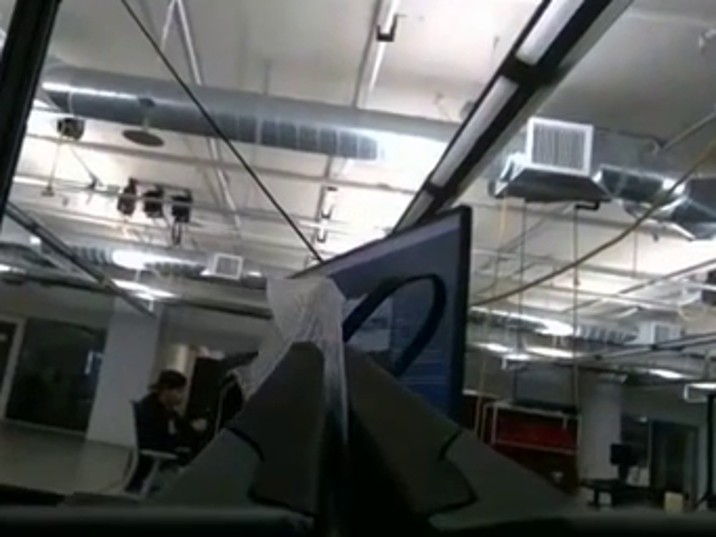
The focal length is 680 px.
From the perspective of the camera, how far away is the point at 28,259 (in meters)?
5.159

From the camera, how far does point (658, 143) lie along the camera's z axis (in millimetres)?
4359

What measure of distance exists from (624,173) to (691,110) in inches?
18.89

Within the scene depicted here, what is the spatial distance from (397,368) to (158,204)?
15.578 feet

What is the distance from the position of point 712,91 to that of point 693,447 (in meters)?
3.111

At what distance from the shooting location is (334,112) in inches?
158.50

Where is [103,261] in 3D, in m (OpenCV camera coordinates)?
(-2.081, -0.059, 5.353)

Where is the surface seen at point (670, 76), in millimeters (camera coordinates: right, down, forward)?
(1588, -992, 3739)

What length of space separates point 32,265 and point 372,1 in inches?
135.50

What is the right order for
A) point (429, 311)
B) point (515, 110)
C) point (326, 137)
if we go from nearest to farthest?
1. point (429, 311)
2. point (515, 110)
3. point (326, 137)

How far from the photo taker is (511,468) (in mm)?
69

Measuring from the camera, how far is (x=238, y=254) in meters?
5.778

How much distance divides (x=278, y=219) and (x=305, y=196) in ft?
1.156

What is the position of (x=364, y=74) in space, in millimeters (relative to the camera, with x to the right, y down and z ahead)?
(26, -1153, 4068)

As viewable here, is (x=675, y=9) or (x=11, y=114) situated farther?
(x=675, y=9)

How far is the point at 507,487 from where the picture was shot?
0.064 m

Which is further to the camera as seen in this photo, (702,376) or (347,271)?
(702,376)

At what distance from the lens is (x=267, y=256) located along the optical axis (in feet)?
19.219

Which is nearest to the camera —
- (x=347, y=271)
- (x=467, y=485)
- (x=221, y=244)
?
(x=467, y=485)

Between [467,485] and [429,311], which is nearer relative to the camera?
[467,485]

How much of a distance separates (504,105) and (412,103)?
5.689 ft

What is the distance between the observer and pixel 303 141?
4.068 metres

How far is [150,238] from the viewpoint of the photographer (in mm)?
5541
